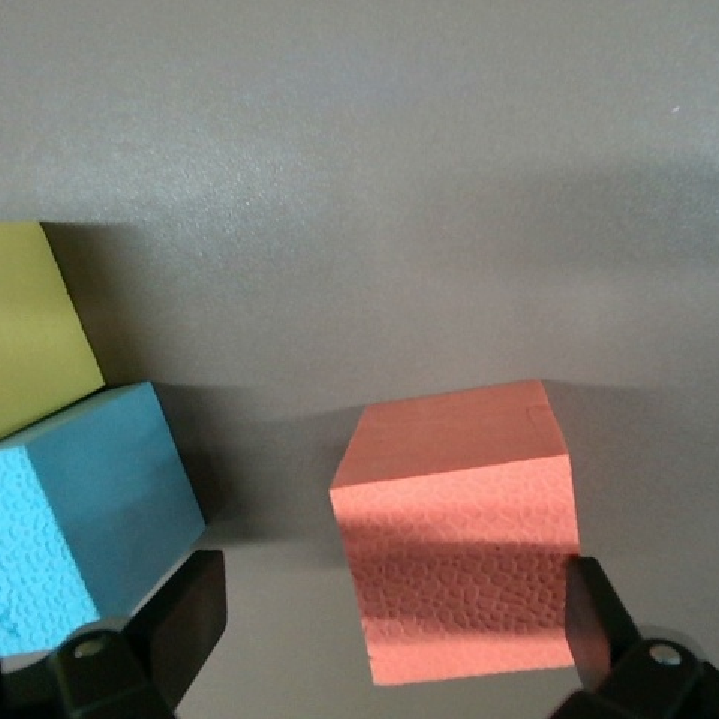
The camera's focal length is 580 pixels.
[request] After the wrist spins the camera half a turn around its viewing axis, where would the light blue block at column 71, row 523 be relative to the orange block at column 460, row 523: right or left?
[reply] Right
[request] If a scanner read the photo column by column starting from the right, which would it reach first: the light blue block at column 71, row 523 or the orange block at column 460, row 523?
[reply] The orange block
